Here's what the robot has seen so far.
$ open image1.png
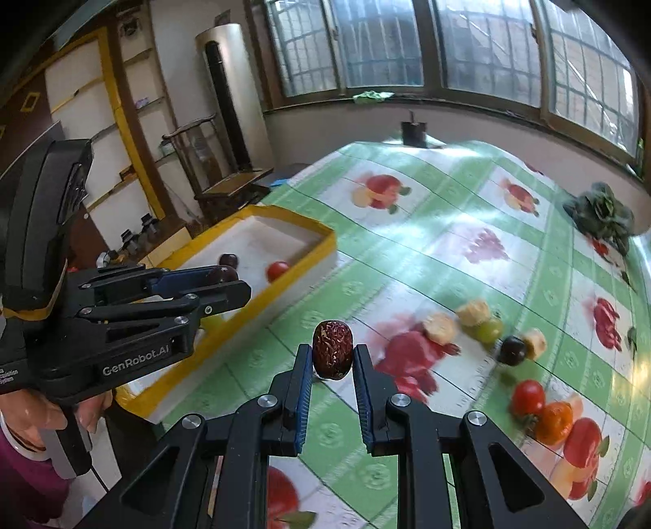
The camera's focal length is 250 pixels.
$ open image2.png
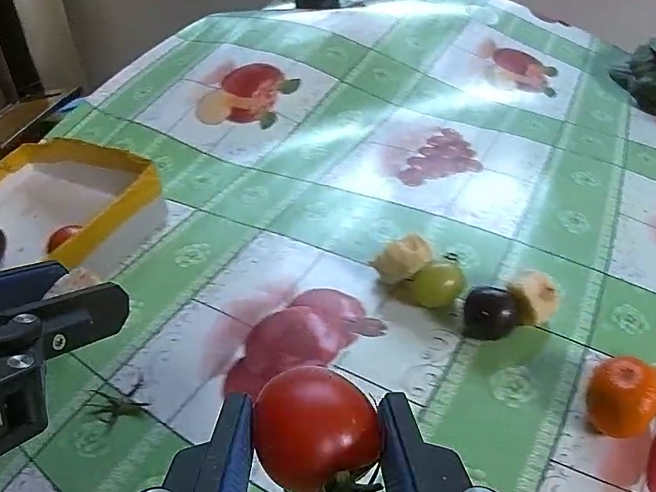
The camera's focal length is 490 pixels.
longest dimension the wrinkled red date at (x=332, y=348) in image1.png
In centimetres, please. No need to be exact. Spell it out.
Three centimetres.
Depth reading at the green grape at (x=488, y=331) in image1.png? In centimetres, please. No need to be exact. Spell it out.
Nineteen centimetres.
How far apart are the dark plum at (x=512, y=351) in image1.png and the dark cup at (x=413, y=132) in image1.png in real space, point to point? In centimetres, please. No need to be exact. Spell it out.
Forty-nine centimetres.
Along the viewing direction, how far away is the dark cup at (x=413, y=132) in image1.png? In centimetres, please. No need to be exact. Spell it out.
Forty-five centimetres.
